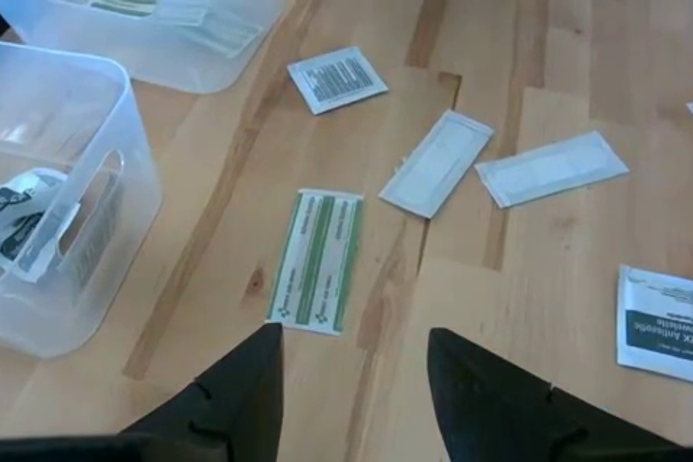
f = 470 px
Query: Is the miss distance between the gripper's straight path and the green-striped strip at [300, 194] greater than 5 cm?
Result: No.
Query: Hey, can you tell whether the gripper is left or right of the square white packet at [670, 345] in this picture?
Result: left
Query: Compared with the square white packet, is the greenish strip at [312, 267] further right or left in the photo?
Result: left
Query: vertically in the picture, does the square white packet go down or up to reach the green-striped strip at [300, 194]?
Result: up
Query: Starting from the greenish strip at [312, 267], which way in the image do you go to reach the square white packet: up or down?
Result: down
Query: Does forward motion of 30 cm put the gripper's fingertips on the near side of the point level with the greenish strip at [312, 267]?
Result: No.
